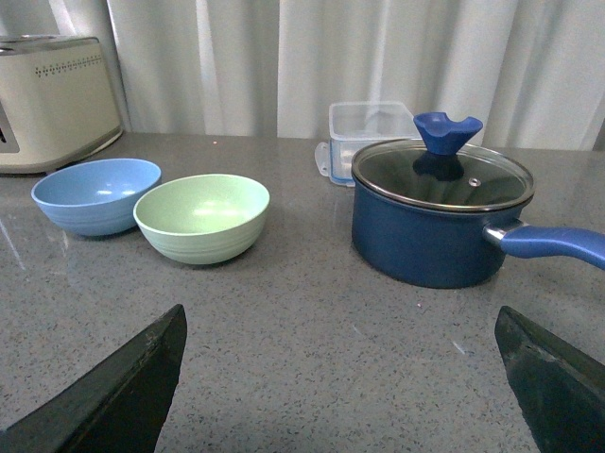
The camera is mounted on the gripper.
Prompt: Please verify whether the lens is less than 0.77 metres from point (520, 267).
Response: Yes.

Prompt: Give me the direct distance from point (532, 100) to point (237, 321). (in m)
Response: About 0.687 metres.

Prompt: What's the range from the camera to point (532, 100), in m?
Response: About 0.691 metres.

